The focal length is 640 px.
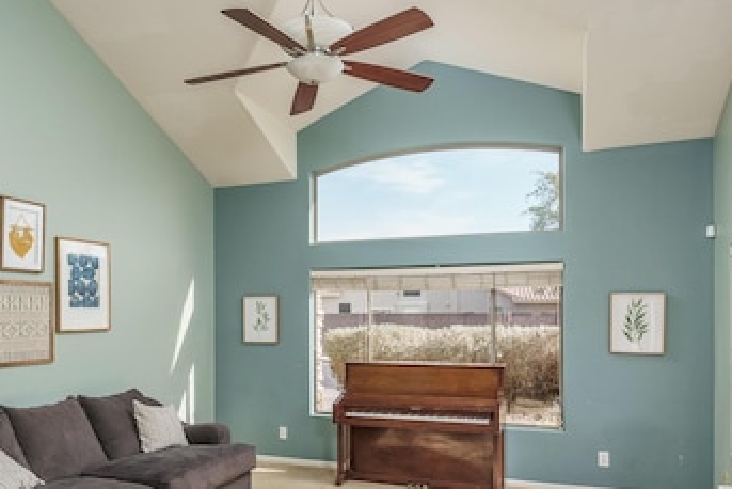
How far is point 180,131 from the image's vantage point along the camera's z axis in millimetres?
5796

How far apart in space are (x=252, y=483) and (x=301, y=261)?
215 cm

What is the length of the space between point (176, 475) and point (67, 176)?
91.8 inches

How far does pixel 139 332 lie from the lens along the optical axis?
5296 mm

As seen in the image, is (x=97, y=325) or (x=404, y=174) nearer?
(x=97, y=325)

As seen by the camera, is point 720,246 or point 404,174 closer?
point 720,246

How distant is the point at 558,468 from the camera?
5.33 m

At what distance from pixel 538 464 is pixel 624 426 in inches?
29.0

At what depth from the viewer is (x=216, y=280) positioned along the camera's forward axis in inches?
256

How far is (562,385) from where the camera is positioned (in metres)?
5.44

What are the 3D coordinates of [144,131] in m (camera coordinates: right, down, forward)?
(-1.93, -0.96, 5.52)

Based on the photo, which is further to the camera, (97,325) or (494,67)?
(494,67)

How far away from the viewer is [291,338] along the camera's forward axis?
6.20 metres

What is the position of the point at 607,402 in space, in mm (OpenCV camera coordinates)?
(1917, 1291, 5274)

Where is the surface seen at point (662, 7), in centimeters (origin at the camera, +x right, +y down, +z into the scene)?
(171, -136, 413)

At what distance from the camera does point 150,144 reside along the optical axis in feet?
18.4

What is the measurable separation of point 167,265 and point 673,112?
423 cm

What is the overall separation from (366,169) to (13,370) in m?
3.55

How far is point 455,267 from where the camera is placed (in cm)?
576

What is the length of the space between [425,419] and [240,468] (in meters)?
1.54

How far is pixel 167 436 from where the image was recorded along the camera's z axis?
4549mm
